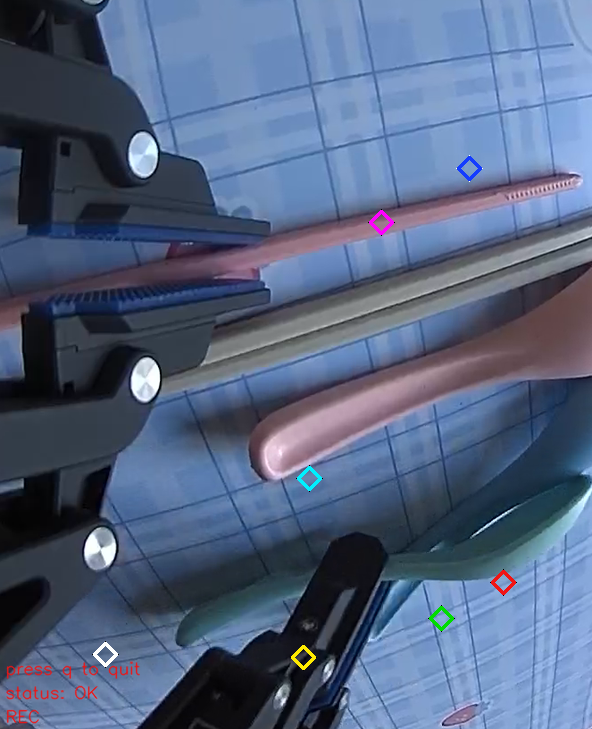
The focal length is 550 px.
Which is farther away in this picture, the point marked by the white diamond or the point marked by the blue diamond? The point marked by the white diamond lies farther out.
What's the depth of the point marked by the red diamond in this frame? 215 mm, roughly.
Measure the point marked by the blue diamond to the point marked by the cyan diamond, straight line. Close to 100 mm.
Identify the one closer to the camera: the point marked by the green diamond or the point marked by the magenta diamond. The point marked by the magenta diamond is closest.
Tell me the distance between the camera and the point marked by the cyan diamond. I'd say 165 mm.
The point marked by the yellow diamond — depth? That's 119 mm.
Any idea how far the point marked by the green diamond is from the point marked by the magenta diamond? Estimated: 172 mm.
